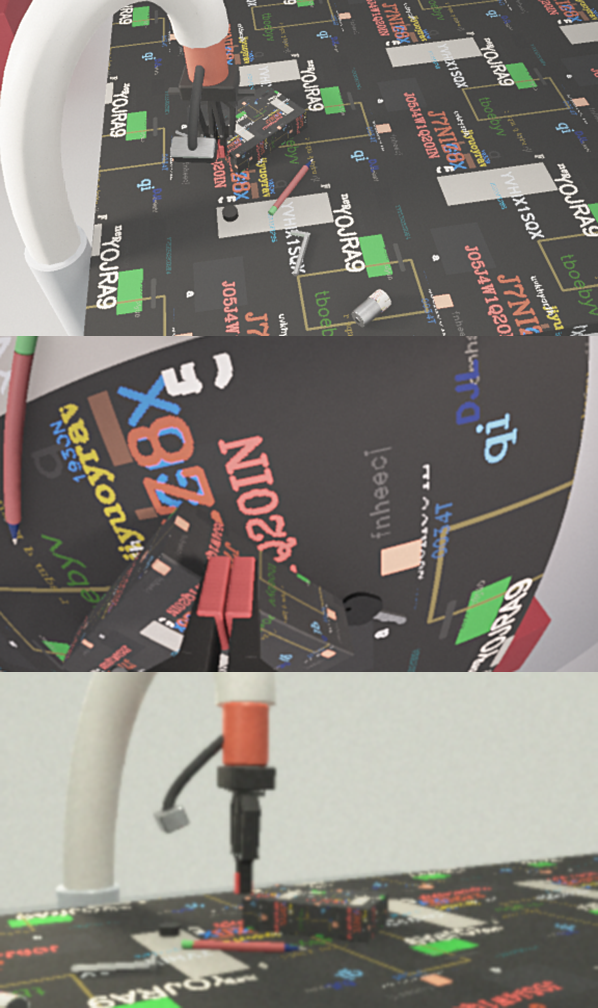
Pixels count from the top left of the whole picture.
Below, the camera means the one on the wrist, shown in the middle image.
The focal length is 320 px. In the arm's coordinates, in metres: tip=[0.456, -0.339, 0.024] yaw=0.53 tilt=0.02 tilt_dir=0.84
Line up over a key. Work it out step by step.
Key: pixel (368, 610)
Going straight down, the gripper lands at: (241, 513)
Error right in the image ≈ 0.070 m
Error up in the image ≈ -0.070 m
Image right, in the arm's axes = (cos(yaw), sin(yaw)) = (cos(0.53), sin(0.53)) = (0.863, 0.506)
Image up, in the arm's axes = (-sin(yaw), cos(yaw)) = (-0.506, 0.863)
Move = error right * image right + error up * image up = 0.070 * (0.863, 0.506) + (-0.070) * (-0.506, 0.863) = (0.096, -0.025) m
Goal = tip + move = (0.456, -0.339) + (0.096, -0.025) = (0.552, -0.364) m
Length of the move = sqrt(0.096^2 + (-0.025)^2) = 0.099 m
Lined up before moving (within 0.02 m)? 0.099 >= 0.02, so no
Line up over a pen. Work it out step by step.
Pen: pixel (17, 420)
Going straight down, the gripper lands at: (241, 513)
Error right in the image ≈ -0.102 m
Error up in the image ≈ 0.052 m
Image right, in the arm's axes = (cos(yaw), sin(yaw)) = (cos(0.53), sin(0.53)) = (0.863, 0.506)
Image up, in the arm's axes = (-sin(yaw), cos(yaw)) = (-0.506, 0.863)
Move = error right * image right + error up * image up = -0.102 * (0.863, 0.506) + 0.052 * (-0.506, 0.863) = (-0.114, -0.007) m
Goal = tip + move = (0.456, -0.339) + (-0.114, -0.007) = (0.342, -0.346) m
Length of the move = sqrt((-0.114)^2 + (-0.007)^2) = 0.114 m
Lined up before moving (within 0.02 m)? 0.114 >= 0.02, so no
